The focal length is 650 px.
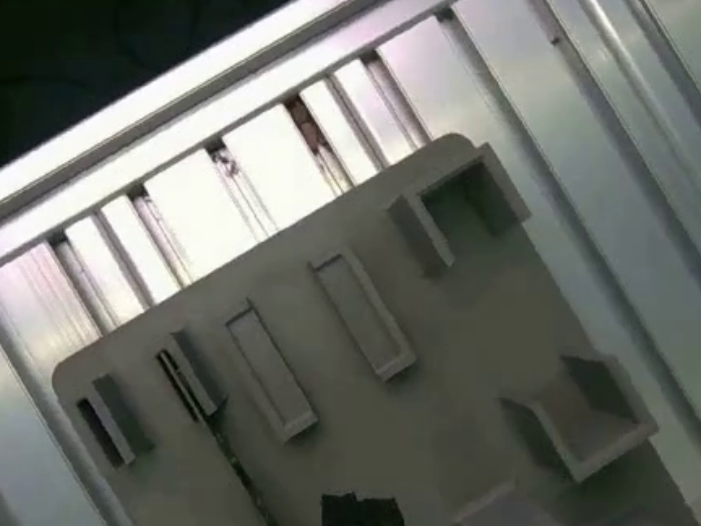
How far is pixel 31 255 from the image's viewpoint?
272mm

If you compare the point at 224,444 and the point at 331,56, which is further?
the point at 331,56

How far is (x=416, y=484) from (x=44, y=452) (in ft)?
0.525

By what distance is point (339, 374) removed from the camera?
0.272 metres

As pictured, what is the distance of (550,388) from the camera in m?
0.279

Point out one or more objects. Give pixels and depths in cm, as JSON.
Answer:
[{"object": "ram", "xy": [218, 439], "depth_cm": 26.3}]

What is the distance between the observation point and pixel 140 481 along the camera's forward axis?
0.263m

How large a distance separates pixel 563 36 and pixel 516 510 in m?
0.209

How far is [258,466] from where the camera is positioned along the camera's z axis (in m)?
0.267

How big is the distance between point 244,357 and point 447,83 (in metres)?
0.150

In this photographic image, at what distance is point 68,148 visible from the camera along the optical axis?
27.4cm

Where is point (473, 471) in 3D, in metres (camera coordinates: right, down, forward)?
(0.052, 0.089, 0.274)

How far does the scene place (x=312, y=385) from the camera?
27.0 centimetres

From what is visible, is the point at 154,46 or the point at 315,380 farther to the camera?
the point at 154,46

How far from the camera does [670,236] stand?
0.975ft

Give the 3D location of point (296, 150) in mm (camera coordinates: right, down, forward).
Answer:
(-24, -50, 284)

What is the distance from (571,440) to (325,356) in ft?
0.344
